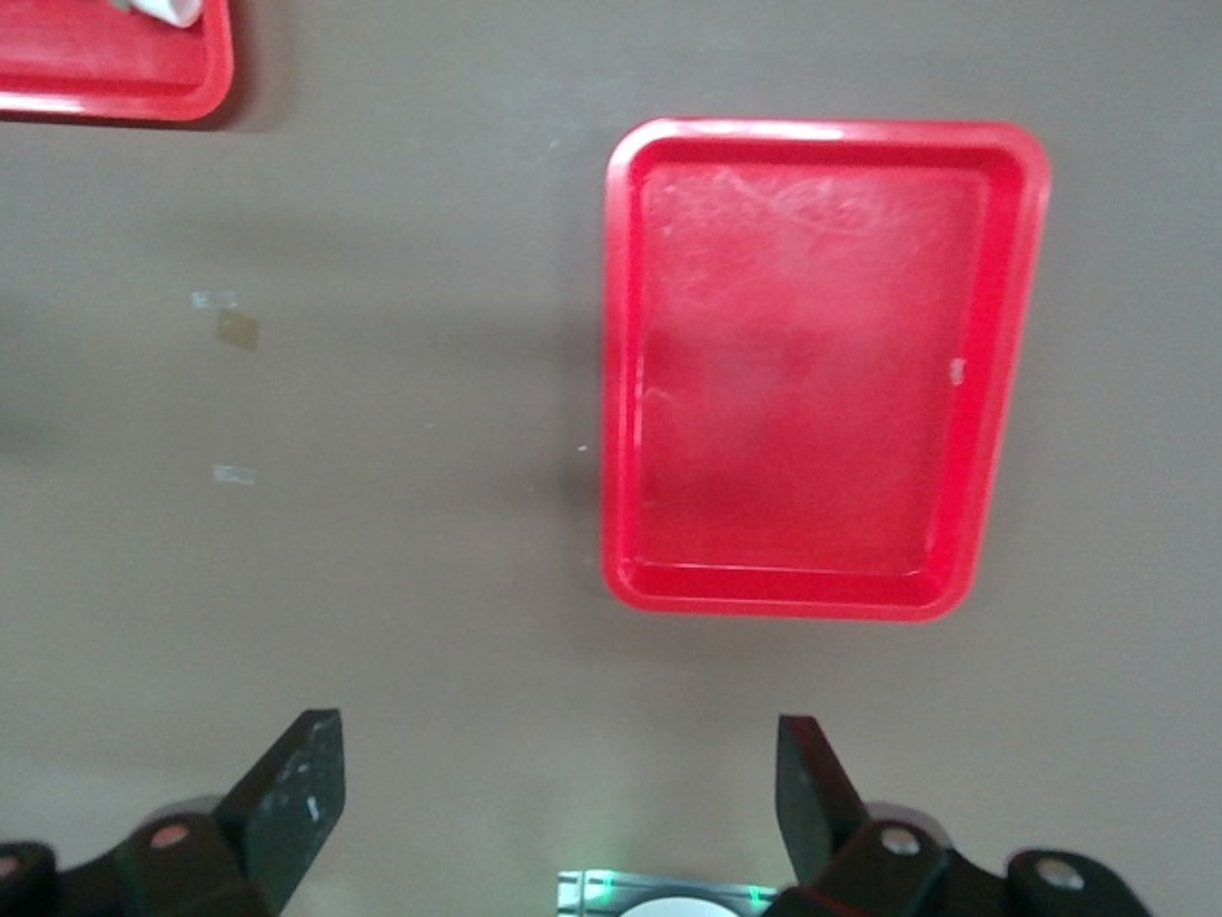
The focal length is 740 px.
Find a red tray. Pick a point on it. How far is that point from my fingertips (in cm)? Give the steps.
Where the fingertips would meet: pixel (567, 730), depth ~ 16.4 cm
Red tray: pixel (821, 281), depth ~ 48.8 cm
Forward = object depth - fingertip depth = 48.8 - 16.4 = 32.4 cm
Right of the fingertips ~ 14.7 cm
Down from the fingertips ~ -17.9 cm
Total distance = sqrt(forward**2 + right**2 + down**2) = sqrt(32.4**2 + 14.7**2 + (-17.9)**2) = 39.8 cm
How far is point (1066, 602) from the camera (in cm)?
55.4
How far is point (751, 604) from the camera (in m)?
0.537
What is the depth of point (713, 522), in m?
0.547
